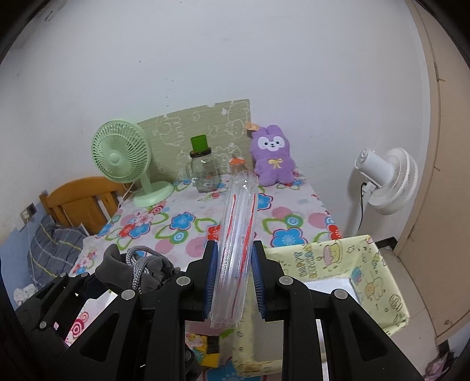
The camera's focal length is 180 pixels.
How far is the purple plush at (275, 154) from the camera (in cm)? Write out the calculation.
Real size ≈ 12.0 cm
Edge pixels: (254, 159), (289, 152)
Apparent size = sqrt((289 - 254)^2 + (159 - 152)^2) = 36 px
Depth = focal length * real size / apparent size = 180 * 12.0 / 36 = 60.0 cm
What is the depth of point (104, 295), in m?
0.283
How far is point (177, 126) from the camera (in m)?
0.631
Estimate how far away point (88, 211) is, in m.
0.800
